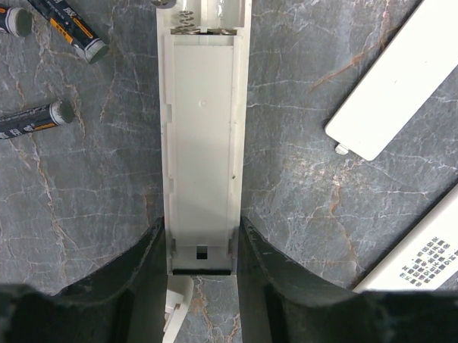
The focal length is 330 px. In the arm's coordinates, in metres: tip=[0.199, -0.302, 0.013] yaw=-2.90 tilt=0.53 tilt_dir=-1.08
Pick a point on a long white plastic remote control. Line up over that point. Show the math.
Long white plastic remote control: at (202, 136)
Going straight down, the gripper lands at: (202, 223)
Gap right in the image ≈ 0.003 m
Gap up in the image ≈ 0.046 m
Image right, in the arm's axes = (cos(yaw), sin(yaw)) = (cos(-2.90), sin(-2.90)) = (-0.971, -0.239)
Image up, in the arm's axes = (-sin(yaw), cos(yaw)) = (0.239, -0.971)
Move = gap right · image right + gap up · image up = 0.003 · (-0.971, -0.239) + 0.046 · (0.239, -0.971) = (0.008, -0.045) m
Target = tip + move = (0.199, -0.302) + (0.008, -0.045) = (0.207, -0.347) m
Length of the move = √(0.008² + (-0.045)²) = 0.046 m
Already lined up (within 0.02 m)? 0.046 ≥ 0.02, so no
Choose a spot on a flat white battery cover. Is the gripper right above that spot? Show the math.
Flat white battery cover: at (410, 75)
Going straight down, the gripper lands at: (202, 223)
Gap right in the image ≈ 0.075 m
Gap up in the image ≈ 0.065 m
Image right, in the arm's axes = (cos(yaw), sin(yaw)) = (cos(-2.90), sin(-2.90)) = (-0.971, -0.239)
Image up, in the arm's axes = (-sin(yaw), cos(yaw)) = (0.239, -0.971)
Move = gap right · image right + gap up · image up = 0.075 · (-0.971, -0.239) + 0.065 · (0.239, -0.971) = (-0.057, -0.081) m
Target = tip + move = (0.199, -0.302) + (-0.057, -0.081) = (0.142, -0.383) m
Length of the move = √((-0.057)² + (-0.081)²) = 0.099 m
Lined up (within 0.02 m)? 0.099 ≥ 0.02, so no
